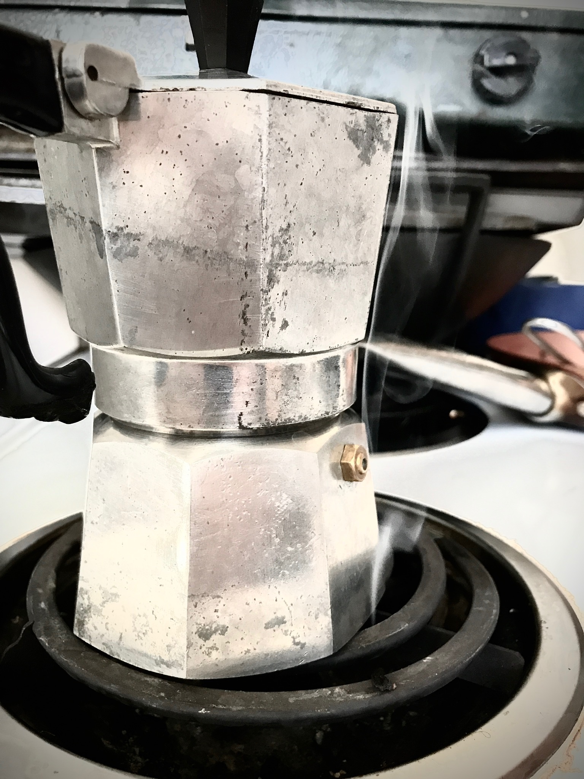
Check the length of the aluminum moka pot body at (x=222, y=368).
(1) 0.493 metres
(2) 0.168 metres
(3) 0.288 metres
(2)
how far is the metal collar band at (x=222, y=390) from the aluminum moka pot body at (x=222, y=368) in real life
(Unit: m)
0.007 metres.
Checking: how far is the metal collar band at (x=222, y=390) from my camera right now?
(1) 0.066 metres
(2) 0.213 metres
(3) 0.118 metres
(2)
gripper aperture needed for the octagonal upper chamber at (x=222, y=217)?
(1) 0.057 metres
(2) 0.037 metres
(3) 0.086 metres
(3)
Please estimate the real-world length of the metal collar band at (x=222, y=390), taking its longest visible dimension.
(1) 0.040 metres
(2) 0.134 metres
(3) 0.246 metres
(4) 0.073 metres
(4)
